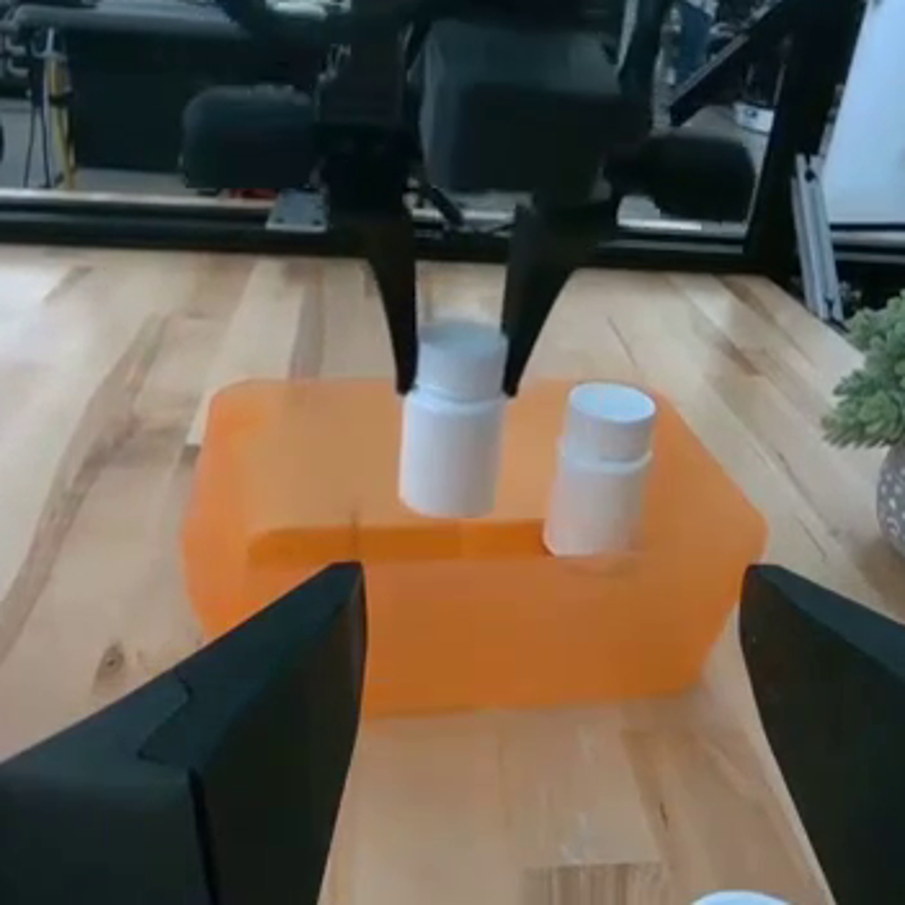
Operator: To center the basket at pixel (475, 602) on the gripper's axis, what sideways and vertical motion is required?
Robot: left by 13 mm, then down by 76 mm
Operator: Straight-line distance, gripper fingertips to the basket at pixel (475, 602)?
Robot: 153 mm
